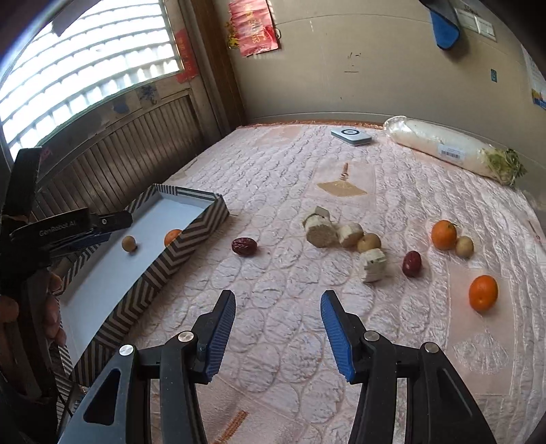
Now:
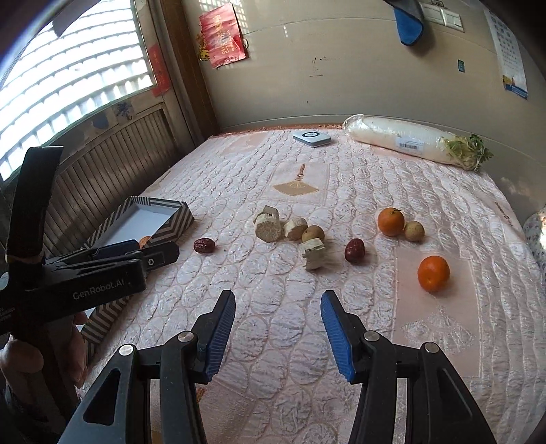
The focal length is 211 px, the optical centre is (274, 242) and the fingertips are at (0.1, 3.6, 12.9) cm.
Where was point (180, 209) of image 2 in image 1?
[215, 202]
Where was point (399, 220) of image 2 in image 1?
[453, 234]
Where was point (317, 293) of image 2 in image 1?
[376, 309]
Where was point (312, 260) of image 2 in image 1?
[372, 273]
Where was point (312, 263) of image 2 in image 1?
[372, 275]
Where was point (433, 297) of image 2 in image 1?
[480, 316]
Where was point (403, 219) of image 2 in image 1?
[456, 233]
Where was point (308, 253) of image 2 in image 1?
[370, 265]
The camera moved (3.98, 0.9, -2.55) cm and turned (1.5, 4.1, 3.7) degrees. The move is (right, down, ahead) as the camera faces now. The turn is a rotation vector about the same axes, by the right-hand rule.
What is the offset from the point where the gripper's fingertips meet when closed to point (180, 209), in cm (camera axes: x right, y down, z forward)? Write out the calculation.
Same point in image 1: (215, 202)
Lens distortion: too large to triangulate
Depth by eye ≈ 28.5 cm
Right of the camera ≈ -13.9 cm
Down from the camera ≈ -4.8 cm
From the fingertips = (right, down, depth) - fingertips = (-13.9, -4.8, 28.5) - (0.1, 3.6, 12.9) = (-14.0, -8.4, 15.6) cm
If I closed now, would that point be between the fingertips? no
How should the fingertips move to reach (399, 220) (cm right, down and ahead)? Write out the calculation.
Same point in image 1: (453, 234)
Lens distortion: too large to triangulate
Depth by eye ≈ 20.2 cm
Right of the camera ≈ 13.8 cm
Down from the camera ≈ -2.5 cm
From the fingertips = (right, down, depth) - fingertips = (13.8, -2.5, 20.2) - (0.1, 3.6, 12.9) = (13.7, -6.1, 7.3) cm
If I closed now, would that point be between the fingertips? no
